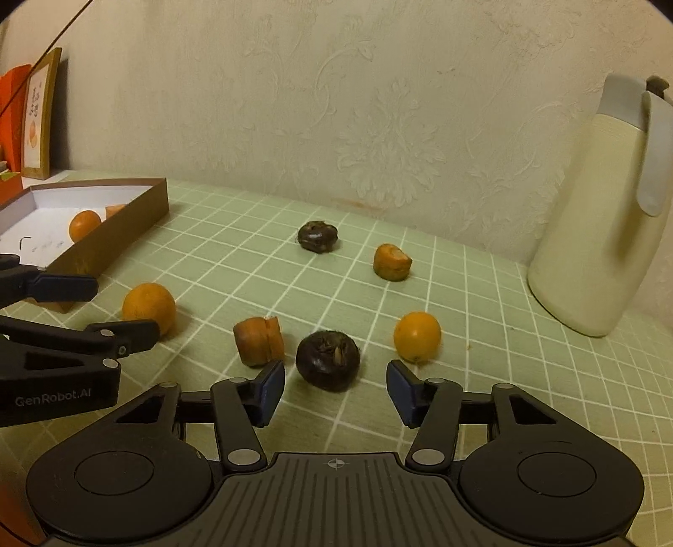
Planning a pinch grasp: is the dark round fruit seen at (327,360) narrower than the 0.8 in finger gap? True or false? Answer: false
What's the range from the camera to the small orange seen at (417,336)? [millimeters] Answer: 199 mm
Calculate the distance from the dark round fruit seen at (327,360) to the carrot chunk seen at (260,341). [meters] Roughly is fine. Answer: 0.04 m
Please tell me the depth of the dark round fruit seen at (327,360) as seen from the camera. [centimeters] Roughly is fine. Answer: 18 cm
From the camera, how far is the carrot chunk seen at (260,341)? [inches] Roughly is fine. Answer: 7 in
